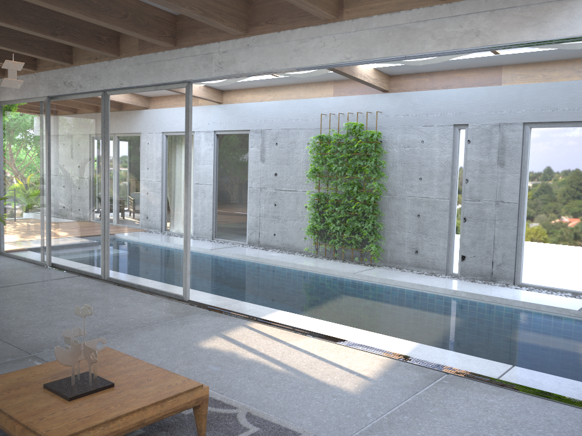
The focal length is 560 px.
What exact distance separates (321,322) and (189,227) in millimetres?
2057

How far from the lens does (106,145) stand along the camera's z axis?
8.03 m

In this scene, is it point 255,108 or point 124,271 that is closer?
point 124,271

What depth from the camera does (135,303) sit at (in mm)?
6919

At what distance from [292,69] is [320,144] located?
484 centimetres

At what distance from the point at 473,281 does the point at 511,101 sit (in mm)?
2834

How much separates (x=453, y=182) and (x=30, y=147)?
7004mm

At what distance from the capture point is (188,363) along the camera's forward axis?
488cm

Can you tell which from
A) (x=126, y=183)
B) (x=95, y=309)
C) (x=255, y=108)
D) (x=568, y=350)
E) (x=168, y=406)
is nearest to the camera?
(x=168, y=406)

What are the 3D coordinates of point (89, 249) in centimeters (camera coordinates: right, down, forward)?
(-305, 48, 847)

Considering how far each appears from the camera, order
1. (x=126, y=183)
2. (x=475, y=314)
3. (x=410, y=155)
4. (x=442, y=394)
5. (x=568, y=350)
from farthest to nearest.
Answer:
1. (x=410, y=155)
2. (x=126, y=183)
3. (x=475, y=314)
4. (x=568, y=350)
5. (x=442, y=394)

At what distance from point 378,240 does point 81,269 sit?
493 centimetres

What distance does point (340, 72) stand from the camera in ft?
28.7

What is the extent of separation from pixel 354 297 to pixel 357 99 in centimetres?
402

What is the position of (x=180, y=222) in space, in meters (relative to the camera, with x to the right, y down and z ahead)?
(-1.40, 0.05, 7.09)

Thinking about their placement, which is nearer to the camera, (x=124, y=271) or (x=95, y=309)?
(x=95, y=309)

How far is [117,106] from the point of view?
783 centimetres

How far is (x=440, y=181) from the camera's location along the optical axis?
9233mm

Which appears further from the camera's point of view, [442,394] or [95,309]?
[95,309]

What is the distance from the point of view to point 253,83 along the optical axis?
1141 cm

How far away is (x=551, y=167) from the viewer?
8204 millimetres

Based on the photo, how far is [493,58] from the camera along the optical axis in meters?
8.24

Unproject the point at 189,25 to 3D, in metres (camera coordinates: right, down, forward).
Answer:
(-1.19, -2.27, 6.56)
